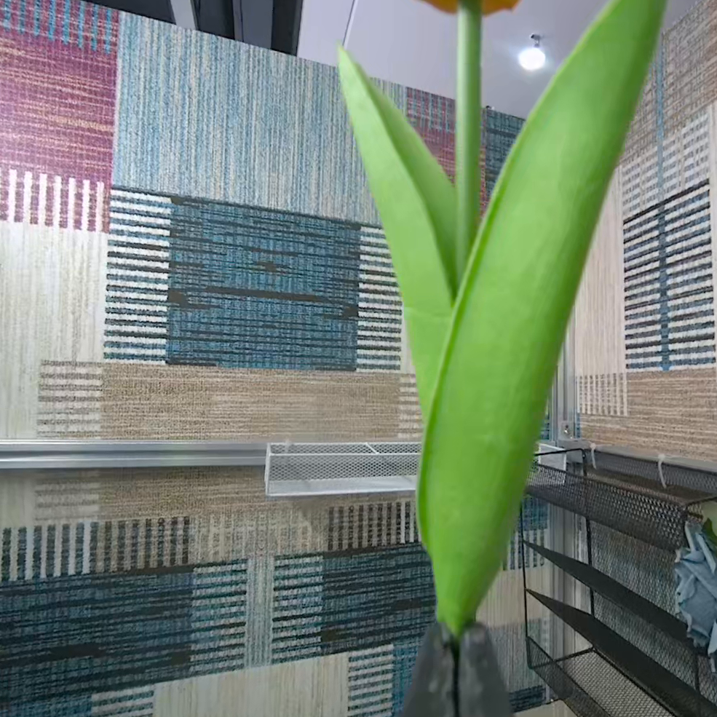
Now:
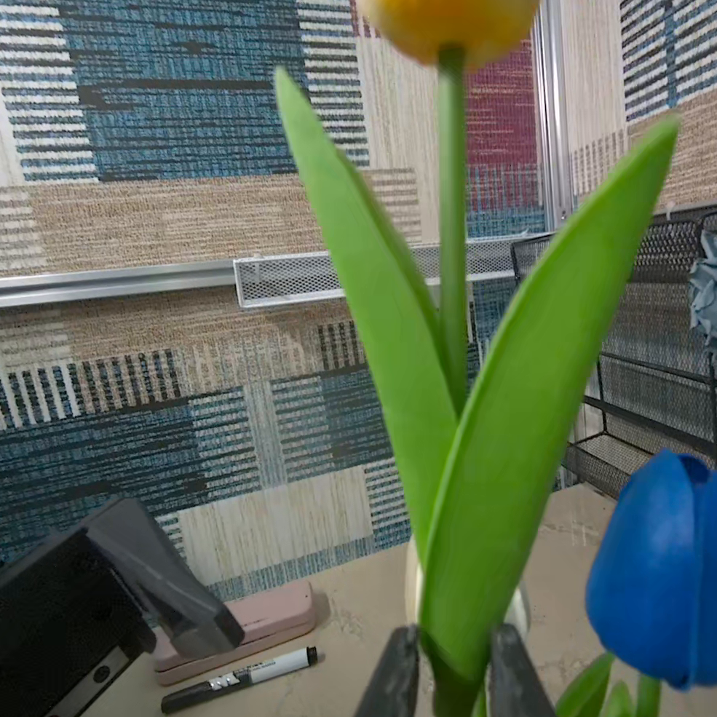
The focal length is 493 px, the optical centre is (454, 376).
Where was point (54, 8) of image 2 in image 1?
[167, 230]
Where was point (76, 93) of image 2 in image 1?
[166, 293]
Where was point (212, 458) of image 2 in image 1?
[203, 629]
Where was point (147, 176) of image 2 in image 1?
[207, 363]
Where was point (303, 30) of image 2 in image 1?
[362, 260]
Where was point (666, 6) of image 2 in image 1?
[661, 293]
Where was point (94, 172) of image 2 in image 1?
[163, 356]
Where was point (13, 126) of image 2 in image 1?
[107, 314]
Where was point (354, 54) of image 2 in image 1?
[398, 281]
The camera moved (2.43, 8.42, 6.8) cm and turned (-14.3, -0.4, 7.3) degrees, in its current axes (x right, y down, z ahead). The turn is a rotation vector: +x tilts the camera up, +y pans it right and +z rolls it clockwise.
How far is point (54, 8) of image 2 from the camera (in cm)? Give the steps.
Same point in image 1: (167, 230)
Lens distortion: small, but non-square pixels can throw off triangulation
Estimated depth: about 53.6 cm
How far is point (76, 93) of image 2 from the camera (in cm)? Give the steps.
Same point in image 1: (166, 293)
Lens distortion: small, but non-square pixels can throw off triangulation
Estimated depth: about 55.4 cm
